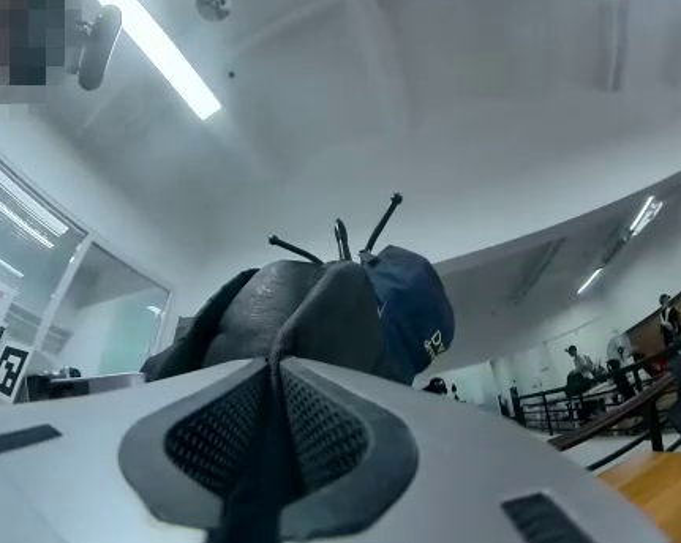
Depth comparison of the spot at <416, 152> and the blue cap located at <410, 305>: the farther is the spot at <416, 152>.
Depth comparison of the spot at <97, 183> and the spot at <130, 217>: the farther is the spot at <130, 217>.
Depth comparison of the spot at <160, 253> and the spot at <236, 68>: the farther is the spot at <160, 253>.
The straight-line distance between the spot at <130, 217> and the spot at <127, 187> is 0.30 metres.
